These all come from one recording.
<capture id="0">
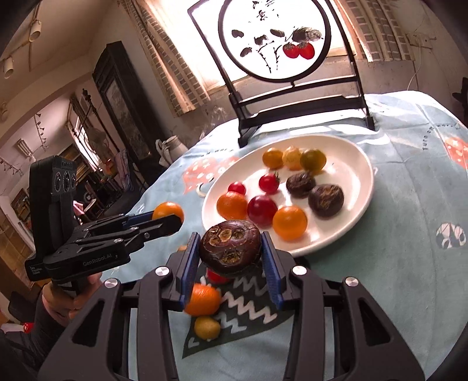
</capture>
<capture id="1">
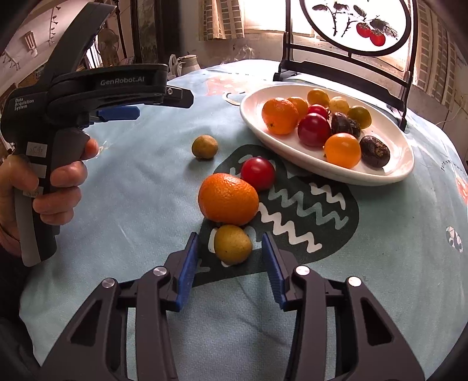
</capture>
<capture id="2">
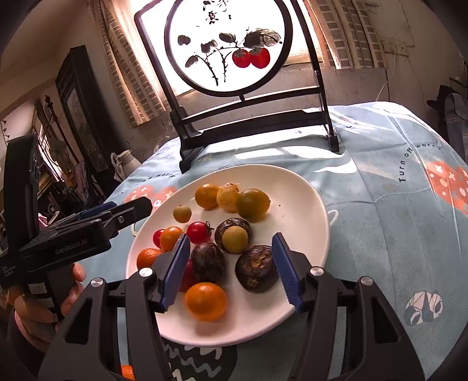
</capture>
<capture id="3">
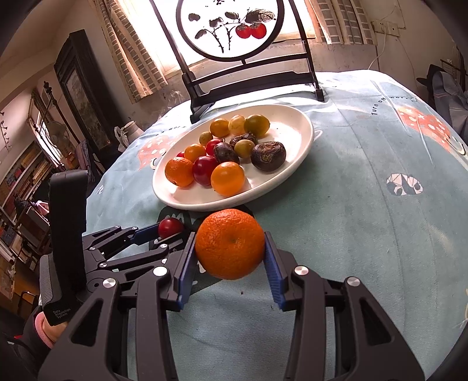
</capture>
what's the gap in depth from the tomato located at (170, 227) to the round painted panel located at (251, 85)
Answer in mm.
231 mm
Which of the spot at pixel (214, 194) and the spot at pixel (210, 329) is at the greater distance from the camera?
The spot at pixel (214, 194)
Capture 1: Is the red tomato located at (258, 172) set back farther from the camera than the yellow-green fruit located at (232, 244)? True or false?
True
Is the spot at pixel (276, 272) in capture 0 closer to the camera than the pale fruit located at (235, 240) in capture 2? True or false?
True
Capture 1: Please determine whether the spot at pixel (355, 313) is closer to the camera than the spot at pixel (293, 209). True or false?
True
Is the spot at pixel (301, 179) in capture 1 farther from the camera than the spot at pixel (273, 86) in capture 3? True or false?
False
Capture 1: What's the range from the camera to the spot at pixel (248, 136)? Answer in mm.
211 mm
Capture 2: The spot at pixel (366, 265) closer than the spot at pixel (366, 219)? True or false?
True
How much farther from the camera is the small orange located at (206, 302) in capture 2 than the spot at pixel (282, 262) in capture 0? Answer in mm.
40 mm
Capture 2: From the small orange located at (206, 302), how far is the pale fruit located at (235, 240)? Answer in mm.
75 mm
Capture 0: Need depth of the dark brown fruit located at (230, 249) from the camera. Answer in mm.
104 mm
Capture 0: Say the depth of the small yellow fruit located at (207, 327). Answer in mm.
137 mm
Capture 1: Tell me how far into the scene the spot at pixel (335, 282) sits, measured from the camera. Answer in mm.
70 mm
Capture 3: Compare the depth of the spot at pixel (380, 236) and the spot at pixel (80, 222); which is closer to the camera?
The spot at pixel (80, 222)
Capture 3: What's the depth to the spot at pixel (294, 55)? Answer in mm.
333 mm
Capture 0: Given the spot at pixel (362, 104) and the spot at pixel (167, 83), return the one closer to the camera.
The spot at pixel (362, 104)
